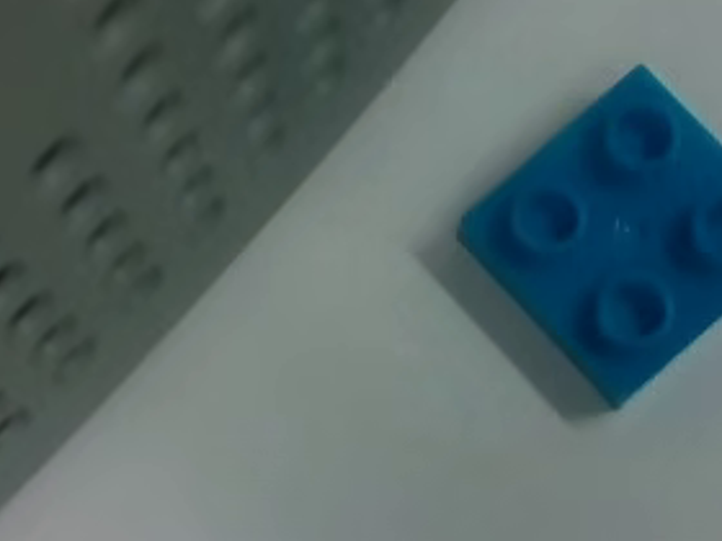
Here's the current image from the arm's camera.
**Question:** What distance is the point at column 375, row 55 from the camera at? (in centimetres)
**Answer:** 18.3 cm.

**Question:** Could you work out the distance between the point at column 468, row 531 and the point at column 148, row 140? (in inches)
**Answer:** 3.1 in.

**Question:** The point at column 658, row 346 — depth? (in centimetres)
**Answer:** 19.2 cm.

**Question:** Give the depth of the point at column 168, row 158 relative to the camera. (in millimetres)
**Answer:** 149 mm.

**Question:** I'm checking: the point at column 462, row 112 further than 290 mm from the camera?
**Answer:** No.

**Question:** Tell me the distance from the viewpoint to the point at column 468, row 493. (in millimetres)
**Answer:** 197 mm.

